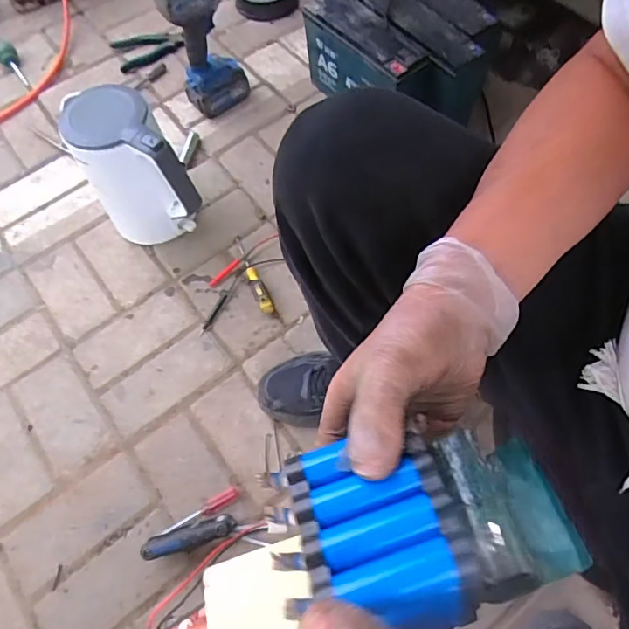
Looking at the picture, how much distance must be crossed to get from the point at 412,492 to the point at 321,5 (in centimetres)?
90.0

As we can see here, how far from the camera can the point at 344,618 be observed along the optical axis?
0.17 meters

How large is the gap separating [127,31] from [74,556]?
3.337ft

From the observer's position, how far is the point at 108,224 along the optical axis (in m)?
0.92

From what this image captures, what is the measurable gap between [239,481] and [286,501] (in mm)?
74

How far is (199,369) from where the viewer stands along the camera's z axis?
0.79 metres

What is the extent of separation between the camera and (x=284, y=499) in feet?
2.29

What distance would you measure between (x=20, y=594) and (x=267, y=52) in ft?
3.32

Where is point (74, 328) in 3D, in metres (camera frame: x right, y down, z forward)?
(-0.387, 0.023, 0.837)

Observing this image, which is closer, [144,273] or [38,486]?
[38,486]

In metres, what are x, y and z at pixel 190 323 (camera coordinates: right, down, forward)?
(-0.200, 0.015, 0.824)

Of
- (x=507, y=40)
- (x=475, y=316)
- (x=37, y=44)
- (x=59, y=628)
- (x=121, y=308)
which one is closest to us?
(x=475, y=316)

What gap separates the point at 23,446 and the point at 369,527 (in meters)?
0.71

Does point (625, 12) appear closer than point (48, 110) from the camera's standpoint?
Yes

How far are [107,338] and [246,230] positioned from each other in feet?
0.95

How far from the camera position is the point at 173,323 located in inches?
32.61

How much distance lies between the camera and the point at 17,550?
69.4 cm

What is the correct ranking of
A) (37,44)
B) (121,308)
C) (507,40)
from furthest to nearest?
1. (37,44)
2. (507,40)
3. (121,308)

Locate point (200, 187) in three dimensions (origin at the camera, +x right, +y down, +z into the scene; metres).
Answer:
(-0.205, -0.229, 0.924)

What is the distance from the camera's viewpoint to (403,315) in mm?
266

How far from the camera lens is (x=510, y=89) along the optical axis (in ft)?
3.27

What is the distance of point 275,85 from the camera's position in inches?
40.28

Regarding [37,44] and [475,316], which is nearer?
[475,316]
